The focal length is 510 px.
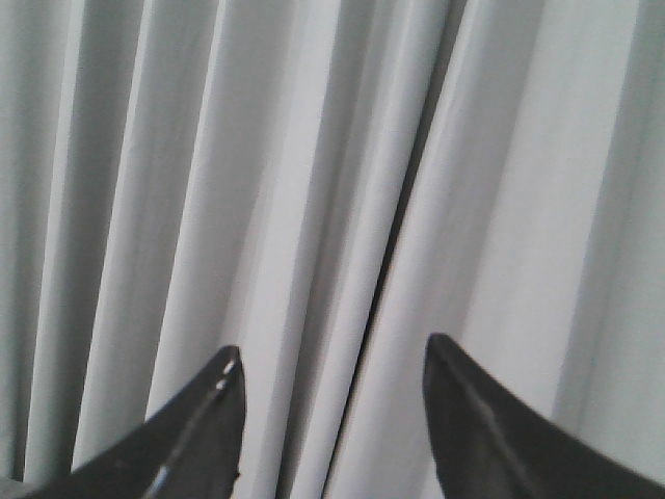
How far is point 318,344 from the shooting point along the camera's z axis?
0.64 m

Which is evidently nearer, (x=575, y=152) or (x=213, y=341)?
(x=575, y=152)

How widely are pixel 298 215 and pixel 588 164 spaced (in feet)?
1.07

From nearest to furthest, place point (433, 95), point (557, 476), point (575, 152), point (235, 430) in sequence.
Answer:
point (557, 476) < point (235, 430) < point (575, 152) < point (433, 95)

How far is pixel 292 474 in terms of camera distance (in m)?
0.65

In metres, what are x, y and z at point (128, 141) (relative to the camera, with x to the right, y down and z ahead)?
(-0.247, -0.117, 0.633)

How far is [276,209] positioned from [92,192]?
254 millimetres

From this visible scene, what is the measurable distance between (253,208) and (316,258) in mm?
110

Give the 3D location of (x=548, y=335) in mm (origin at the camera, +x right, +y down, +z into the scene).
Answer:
(249, 111, 586)

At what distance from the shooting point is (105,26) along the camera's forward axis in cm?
65.1

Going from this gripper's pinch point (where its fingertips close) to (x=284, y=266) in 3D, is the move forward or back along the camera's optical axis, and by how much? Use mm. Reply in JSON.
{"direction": "forward", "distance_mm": 493}

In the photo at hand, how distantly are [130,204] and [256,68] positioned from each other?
0.23 metres

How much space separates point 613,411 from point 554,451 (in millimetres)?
651

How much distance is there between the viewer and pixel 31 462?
681 mm

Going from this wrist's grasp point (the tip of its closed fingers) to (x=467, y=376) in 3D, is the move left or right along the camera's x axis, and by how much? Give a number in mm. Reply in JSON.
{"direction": "right", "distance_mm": 21}

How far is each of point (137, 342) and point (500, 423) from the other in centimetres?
68.6

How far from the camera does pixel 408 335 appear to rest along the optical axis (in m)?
0.61

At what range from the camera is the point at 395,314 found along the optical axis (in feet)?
1.97

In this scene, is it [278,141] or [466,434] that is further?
[278,141]

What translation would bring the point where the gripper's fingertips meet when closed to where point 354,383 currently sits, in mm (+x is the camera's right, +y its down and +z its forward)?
(28, 145, 507)

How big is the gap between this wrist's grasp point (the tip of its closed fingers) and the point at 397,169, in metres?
0.50

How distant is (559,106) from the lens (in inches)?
23.03

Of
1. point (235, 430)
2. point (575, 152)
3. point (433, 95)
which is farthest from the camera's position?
point (433, 95)

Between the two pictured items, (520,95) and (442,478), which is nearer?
(442,478)

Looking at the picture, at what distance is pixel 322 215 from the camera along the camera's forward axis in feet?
2.05

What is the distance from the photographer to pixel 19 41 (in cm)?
65.5

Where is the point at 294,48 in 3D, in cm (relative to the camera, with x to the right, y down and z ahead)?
(-4.2, -22.7, 61.8)
